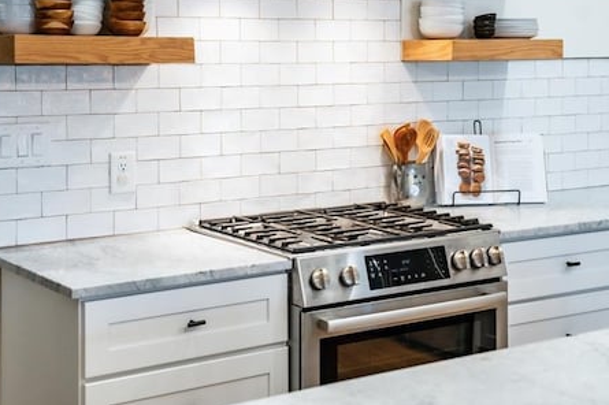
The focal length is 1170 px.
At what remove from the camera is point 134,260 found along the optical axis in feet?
10.7

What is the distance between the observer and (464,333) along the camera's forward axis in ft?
11.8

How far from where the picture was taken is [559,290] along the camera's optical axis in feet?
12.9

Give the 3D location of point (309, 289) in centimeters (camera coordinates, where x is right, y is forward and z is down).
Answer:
(2, 323, 24)

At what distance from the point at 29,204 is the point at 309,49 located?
1.11 meters

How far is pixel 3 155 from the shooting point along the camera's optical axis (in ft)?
11.3

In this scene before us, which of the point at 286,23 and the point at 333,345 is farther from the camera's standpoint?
the point at 286,23

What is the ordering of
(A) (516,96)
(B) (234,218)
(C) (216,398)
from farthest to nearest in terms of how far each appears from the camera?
(A) (516,96) → (B) (234,218) → (C) (216,398)

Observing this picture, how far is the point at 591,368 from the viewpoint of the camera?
6.37 ft

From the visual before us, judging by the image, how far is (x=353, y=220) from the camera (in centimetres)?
383

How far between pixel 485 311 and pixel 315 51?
42.8 inches

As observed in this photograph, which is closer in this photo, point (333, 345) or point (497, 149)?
point (333, 345)

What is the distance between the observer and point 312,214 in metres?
3.95

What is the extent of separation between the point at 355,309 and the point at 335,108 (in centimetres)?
102

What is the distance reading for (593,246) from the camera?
13.1 feet

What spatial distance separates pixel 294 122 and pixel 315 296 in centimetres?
93

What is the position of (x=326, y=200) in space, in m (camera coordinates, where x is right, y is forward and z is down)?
(0.08, 4.12, -0.01)

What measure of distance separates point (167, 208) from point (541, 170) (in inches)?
58.5

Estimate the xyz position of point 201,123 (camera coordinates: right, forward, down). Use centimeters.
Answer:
(-33, 380, -26)

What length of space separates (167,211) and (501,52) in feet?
4.40

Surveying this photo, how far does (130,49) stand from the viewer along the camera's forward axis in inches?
131

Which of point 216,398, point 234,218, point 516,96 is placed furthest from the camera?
point 516,96

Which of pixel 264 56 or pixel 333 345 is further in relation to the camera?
pixel 264 56
